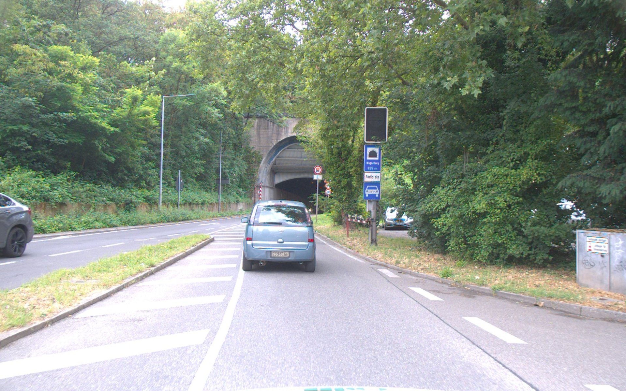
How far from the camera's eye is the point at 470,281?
10.9 m

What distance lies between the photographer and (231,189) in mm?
63681

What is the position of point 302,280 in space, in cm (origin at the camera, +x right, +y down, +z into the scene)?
(-32, 172, 1080)

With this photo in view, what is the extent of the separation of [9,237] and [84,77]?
16.8m

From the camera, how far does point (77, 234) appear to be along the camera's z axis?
22.3 m

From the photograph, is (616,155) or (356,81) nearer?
(616,155)

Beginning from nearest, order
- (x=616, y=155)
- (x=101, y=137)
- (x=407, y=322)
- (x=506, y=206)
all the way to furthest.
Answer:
(x=407, y=322), (x=616, y=155), (x=506, y=206), (x=101, y=137)

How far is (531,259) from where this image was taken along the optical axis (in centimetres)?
1109

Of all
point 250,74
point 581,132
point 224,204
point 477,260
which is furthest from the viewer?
point 224,204

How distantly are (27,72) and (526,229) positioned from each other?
2318 centimetres

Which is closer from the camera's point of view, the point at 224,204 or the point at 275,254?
the point at 275,254

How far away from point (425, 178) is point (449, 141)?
131cm

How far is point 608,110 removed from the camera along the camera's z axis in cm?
994

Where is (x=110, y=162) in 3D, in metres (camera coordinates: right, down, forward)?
(-11.62, -1.60, 29.48)

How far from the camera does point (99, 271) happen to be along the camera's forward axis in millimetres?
9967

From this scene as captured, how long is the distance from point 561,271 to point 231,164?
51392mm

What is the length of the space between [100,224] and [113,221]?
193cm

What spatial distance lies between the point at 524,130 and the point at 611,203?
2485 mm

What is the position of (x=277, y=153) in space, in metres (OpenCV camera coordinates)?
(-5.84, -5.32, 75.26)

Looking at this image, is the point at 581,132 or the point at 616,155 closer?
the point at 616,155

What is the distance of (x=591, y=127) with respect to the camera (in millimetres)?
10529

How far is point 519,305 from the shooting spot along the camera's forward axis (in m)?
8.94

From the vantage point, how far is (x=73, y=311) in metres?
6.91
